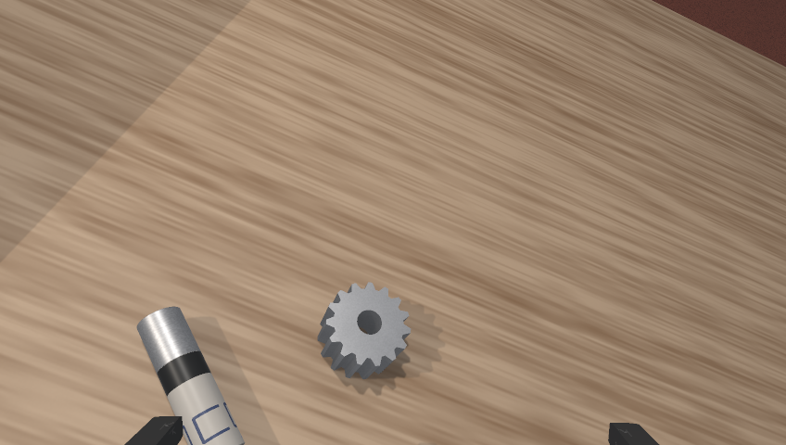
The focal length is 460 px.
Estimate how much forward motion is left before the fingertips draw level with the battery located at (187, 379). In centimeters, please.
The forward distance from the fingertips along the gripper's pointing direction to the battery located at (187, 379) is 6.4 centimeters.

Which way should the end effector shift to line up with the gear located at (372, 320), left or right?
Horizontally, the gear located at (372, 320) is offset from the gripper to the left.

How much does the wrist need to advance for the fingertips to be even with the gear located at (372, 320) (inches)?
Depth-wise, along the approach, the gear located at (372, 320) lies in front of the fingers by 4.3 inches.

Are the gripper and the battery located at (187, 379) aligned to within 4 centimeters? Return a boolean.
false

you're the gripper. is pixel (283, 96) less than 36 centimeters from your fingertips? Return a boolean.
true

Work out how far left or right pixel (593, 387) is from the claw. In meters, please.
The horizontal offset in the image from the tool tip to pixel (593, 387) is 0.111 meters right.

